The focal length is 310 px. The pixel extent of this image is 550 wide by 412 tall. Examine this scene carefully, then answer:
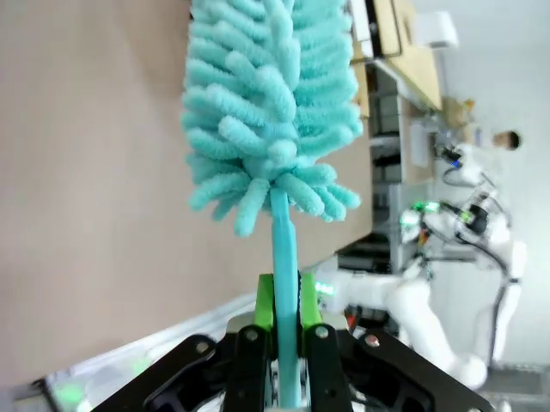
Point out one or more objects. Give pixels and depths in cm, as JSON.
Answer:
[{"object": "teal duster", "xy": [271, 112], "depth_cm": 11.2}]

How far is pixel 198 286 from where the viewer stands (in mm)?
534

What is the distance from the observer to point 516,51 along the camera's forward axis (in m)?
2.280

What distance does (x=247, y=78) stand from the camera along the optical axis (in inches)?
4.27

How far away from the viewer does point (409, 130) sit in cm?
195.3

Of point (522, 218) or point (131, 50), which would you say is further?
point (522, 218)

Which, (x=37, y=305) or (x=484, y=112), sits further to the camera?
(x=484, y=112)

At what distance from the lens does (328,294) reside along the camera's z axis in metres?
1.046

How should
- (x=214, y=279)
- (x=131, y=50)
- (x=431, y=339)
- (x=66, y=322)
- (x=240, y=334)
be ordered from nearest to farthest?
(x=240, y=334), (x=66, y=322), (x=131, y=50), (x=214, y=279), (x=431, y=339)

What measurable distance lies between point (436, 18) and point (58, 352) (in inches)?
28.13

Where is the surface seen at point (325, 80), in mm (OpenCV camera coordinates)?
(20, -52, 116)

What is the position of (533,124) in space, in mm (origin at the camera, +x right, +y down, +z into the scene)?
(2753, -918, 2422)

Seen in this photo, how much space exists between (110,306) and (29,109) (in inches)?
11.83

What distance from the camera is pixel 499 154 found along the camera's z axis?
2.741 m

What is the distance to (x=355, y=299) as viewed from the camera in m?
1.001

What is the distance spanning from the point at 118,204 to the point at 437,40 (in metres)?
0.525

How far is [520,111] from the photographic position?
8.174 ft

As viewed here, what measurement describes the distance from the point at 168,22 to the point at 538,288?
401.7 cm
